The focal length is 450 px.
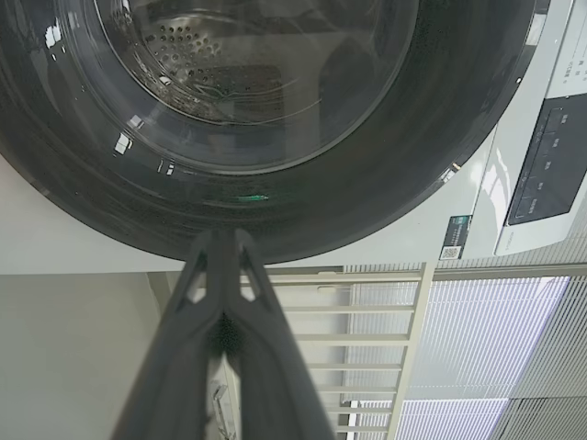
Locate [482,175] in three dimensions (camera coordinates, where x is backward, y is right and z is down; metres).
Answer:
(-0.531, 0.208, -0.050)

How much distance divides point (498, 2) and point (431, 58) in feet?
0.21

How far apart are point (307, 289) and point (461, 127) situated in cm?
143.0

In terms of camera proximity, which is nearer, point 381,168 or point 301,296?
point 381,168

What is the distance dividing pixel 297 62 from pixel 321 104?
48mm

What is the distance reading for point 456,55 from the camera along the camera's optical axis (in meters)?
0.40

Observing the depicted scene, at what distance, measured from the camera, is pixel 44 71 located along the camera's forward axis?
0.38 metres

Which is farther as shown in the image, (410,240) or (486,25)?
(410,240)

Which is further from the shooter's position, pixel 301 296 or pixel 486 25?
pixel 301 296

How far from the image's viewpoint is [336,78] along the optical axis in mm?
444

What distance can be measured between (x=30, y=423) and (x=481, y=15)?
1.03 metres

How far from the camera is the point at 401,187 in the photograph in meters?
0.46

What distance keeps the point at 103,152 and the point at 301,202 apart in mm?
212

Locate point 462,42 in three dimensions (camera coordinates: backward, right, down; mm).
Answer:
(-397, 143, -151)

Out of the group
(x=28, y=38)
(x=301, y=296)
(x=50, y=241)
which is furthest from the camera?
(x=301, y=296)

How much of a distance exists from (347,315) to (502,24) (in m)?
1.59

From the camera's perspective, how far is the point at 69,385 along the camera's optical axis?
1043mm

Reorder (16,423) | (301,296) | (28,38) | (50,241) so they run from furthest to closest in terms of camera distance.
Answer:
(301,296) > (16,423) > (50,241) > (28,38)

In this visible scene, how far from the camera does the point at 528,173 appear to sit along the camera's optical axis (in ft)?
1.76

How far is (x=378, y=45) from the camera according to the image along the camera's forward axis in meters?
0.42

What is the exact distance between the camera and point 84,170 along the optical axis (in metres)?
0.43

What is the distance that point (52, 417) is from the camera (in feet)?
3.13

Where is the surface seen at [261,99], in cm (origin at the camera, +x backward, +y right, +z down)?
(-46.8, -3.4, -12.7)
